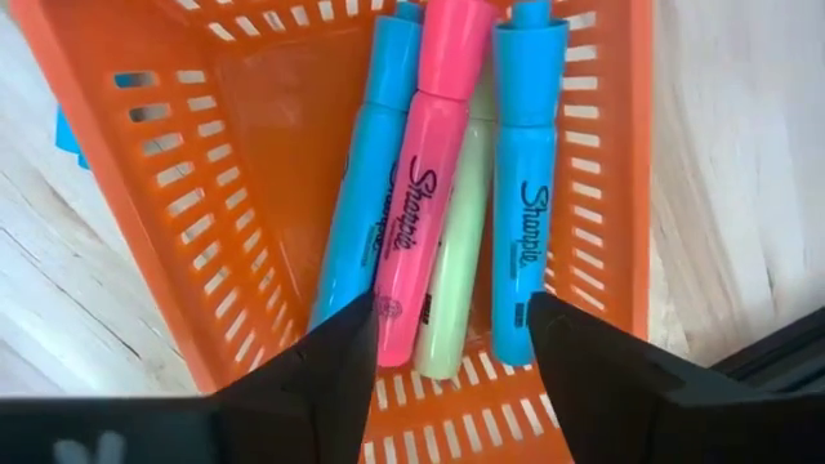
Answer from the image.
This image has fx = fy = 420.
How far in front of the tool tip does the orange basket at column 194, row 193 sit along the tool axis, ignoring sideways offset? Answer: 0.005 m.
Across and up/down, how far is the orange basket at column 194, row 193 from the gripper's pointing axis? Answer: Left by 0.065 m, then up by 0.029 m.
